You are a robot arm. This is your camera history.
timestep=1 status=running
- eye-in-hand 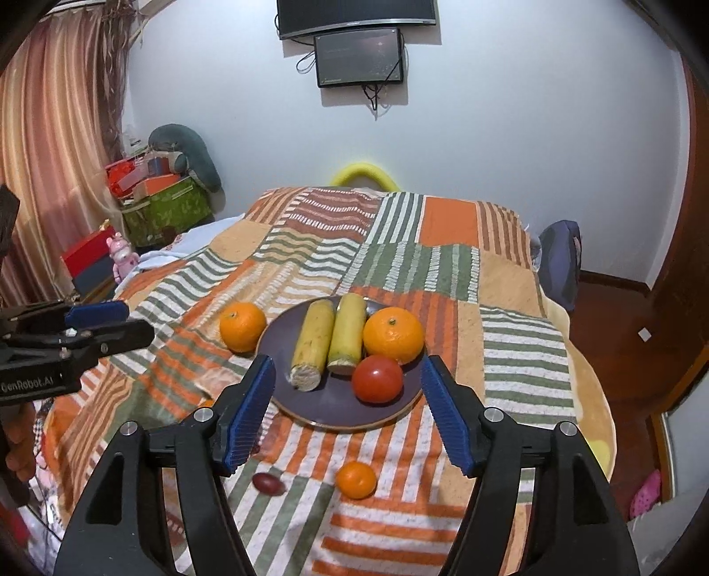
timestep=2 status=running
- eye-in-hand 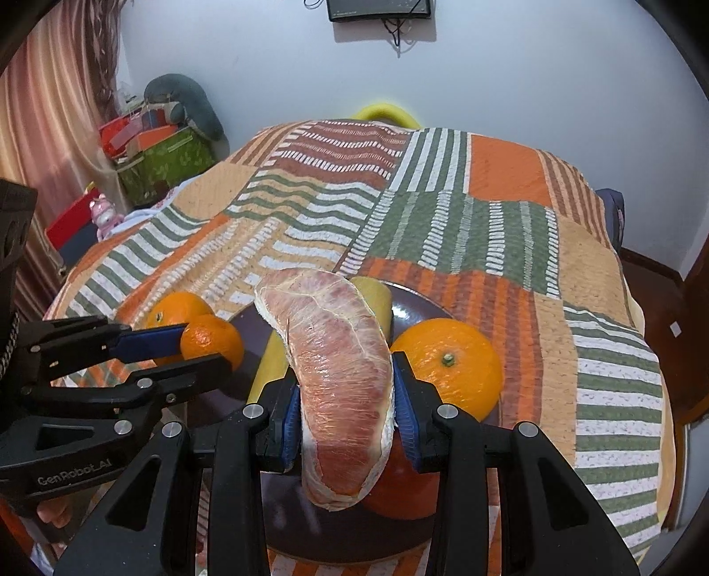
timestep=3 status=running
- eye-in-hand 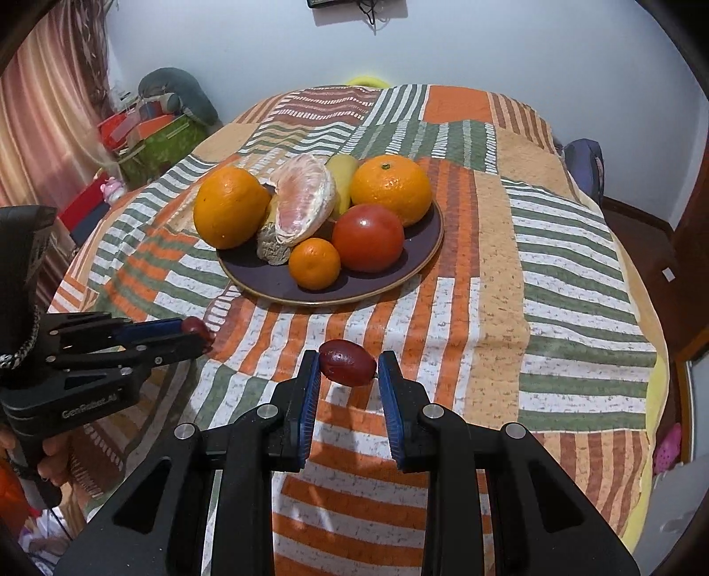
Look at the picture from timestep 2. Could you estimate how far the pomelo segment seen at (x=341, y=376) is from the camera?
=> about 9.4 centimetres
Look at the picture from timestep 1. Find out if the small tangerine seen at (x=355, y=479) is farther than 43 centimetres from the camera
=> no
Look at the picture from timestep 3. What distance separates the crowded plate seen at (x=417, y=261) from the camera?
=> about 18.2 centimetres
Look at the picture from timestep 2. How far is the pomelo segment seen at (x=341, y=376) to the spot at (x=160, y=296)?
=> about 21.8 centimetres
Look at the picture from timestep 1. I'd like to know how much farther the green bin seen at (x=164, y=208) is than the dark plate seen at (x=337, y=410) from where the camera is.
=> about 95.6 centimetres
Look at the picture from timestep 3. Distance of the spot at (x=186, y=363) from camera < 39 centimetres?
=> yes
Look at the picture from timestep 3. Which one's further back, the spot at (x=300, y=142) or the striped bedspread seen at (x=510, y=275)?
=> the spot at (x=300, y=142)
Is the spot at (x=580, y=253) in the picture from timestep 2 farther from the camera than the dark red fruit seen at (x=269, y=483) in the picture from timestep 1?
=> yes
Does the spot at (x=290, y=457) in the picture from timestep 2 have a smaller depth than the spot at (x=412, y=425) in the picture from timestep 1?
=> yes
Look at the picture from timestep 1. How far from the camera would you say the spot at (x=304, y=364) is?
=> about 25.6 centimetres
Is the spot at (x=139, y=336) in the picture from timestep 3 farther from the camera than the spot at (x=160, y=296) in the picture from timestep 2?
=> no
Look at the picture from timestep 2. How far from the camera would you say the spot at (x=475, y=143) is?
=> about 35.0 centimetres
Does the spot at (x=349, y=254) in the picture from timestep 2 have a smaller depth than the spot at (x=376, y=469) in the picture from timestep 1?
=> no
